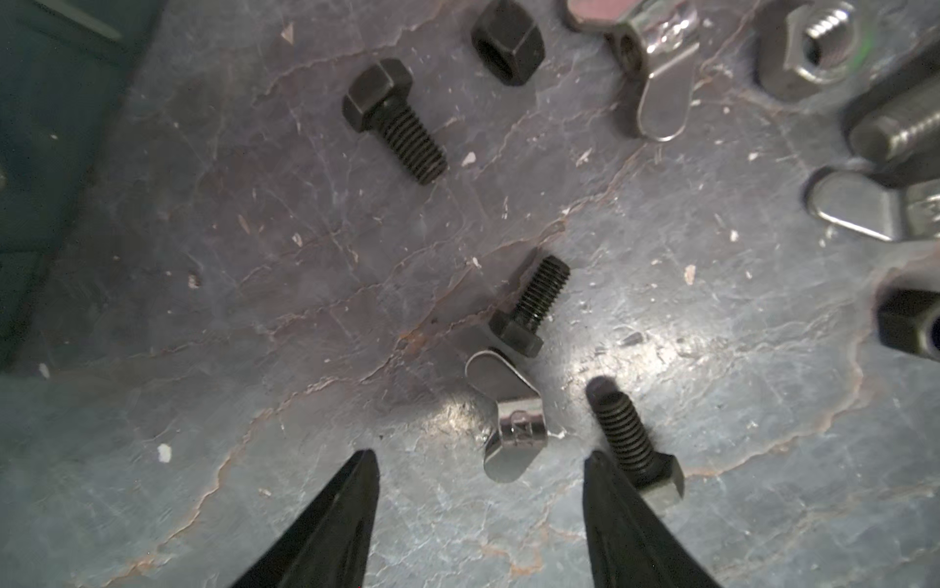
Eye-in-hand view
At which pixel can you see a black nut, and how far away, in inches?
Answer:
(508,48), 3.7 inches
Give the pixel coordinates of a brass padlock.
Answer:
Not in the image.
At which pixel can you see a silver wing nut, and how far away, in inches?
Answer:
(513,432), 4.7 inches
